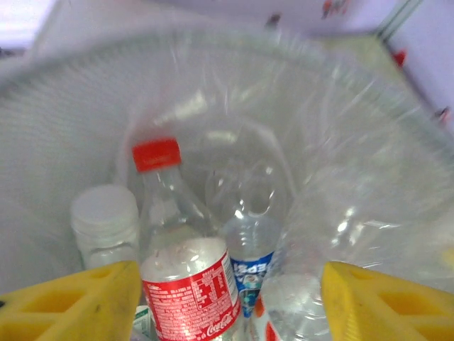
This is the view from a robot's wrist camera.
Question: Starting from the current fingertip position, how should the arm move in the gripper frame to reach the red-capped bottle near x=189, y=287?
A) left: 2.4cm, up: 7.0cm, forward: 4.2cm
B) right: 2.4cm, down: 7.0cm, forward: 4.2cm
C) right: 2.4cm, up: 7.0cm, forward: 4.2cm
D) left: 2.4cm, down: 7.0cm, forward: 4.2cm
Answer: D) left: 2.4cm, down: 7.0cm, forward: 4.2cm

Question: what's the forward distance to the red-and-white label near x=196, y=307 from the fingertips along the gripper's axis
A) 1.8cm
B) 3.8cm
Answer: B) 3.8cm

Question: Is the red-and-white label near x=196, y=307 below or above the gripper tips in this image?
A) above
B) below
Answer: B) below

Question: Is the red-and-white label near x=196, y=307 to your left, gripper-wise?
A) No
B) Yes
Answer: B) Yes

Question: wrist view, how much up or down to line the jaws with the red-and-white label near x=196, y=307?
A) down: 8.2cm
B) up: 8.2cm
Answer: A) down: 8.2cm

